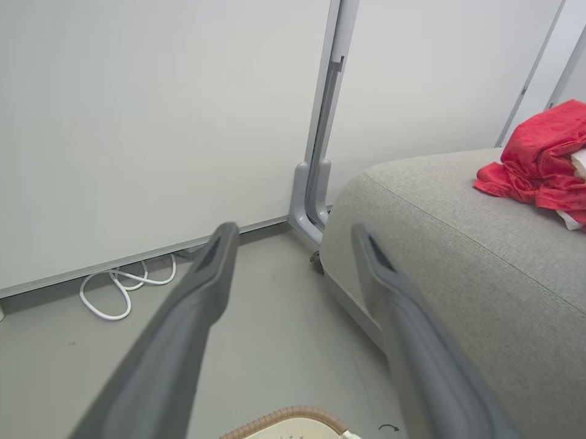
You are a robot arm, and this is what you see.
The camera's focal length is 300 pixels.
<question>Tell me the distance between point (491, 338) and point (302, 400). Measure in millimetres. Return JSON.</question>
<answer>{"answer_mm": 324}</answer>
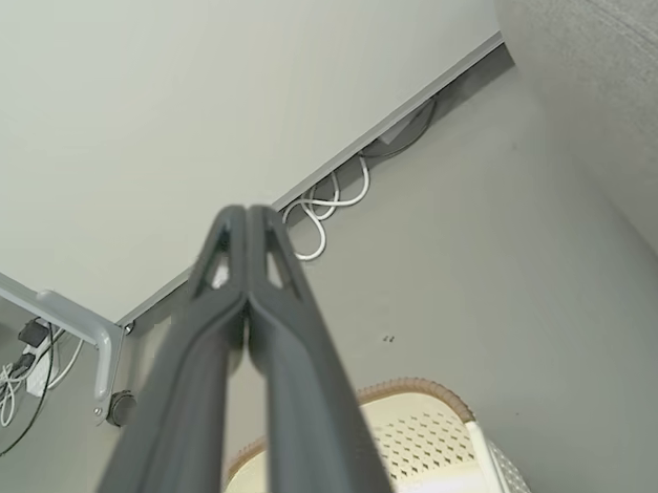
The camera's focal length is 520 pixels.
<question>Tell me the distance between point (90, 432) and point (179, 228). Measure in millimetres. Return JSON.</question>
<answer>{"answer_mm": 486}</answer>
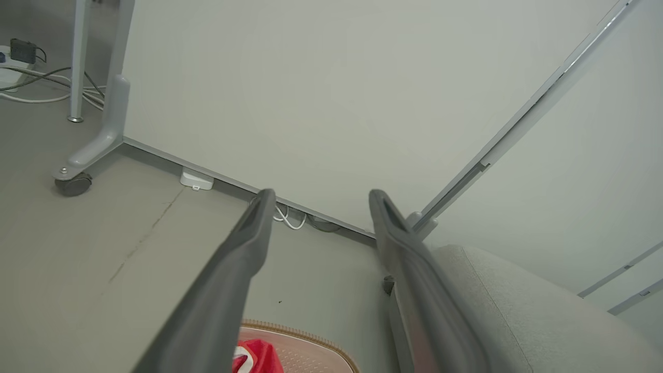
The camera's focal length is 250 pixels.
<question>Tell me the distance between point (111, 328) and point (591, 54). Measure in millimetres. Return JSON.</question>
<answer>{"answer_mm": 1240}</answer>
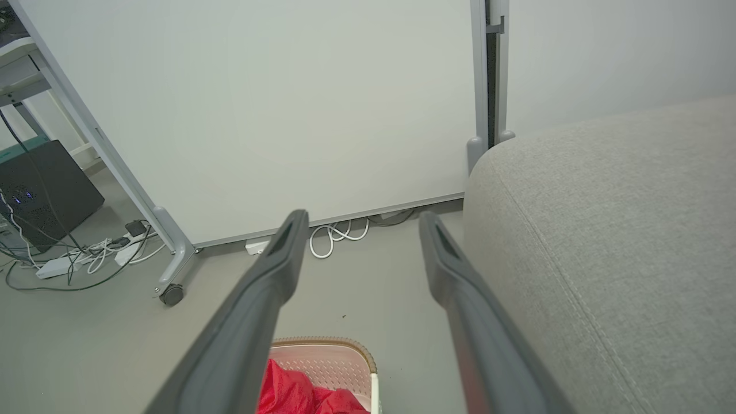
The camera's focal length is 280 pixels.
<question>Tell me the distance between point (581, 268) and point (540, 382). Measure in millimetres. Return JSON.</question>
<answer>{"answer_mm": 236}</answer>
